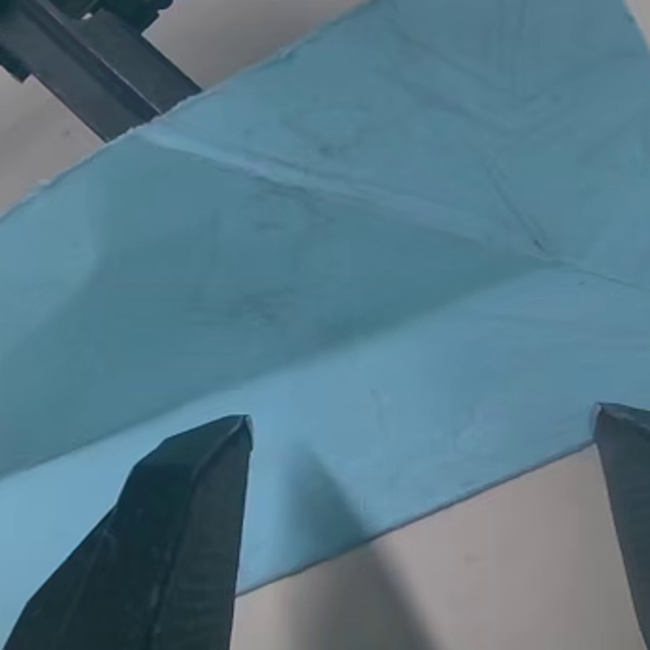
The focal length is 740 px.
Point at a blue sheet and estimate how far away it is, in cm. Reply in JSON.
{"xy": [445, 228], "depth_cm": 11.6}
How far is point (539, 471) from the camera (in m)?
0.11
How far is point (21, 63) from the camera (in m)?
0.12
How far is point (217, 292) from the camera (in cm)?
12.2
